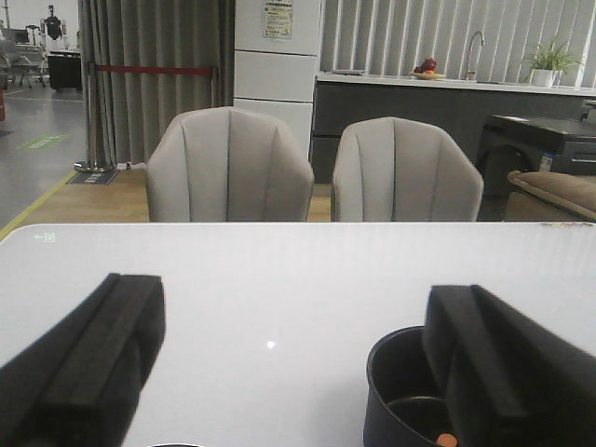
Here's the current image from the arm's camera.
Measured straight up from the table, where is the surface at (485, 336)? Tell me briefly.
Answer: The surface at (485, 336) is 28.9 cm above the table.
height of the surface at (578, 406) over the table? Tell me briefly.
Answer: The surface at (578, 406) is 29.6 cm above the table.
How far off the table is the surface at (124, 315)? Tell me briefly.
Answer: The surface at (124, 315) is 30.4 cm above the table.
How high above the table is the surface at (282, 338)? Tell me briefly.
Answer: Measured up from the table, the surface at (282, 338) is at 0.0 cm.
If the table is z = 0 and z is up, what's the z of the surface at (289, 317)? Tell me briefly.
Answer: The surface at (289, 317) is 0.0 cm above the table.
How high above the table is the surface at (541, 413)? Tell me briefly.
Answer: Relative to the table, the height of the surface at (541, 413) is 29.2 cm.
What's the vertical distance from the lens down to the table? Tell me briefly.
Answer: The camera is 34.9 cm above the table.
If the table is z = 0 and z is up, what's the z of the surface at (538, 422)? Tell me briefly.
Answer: The surface at (538, 422) is 29.0 cm above the table.
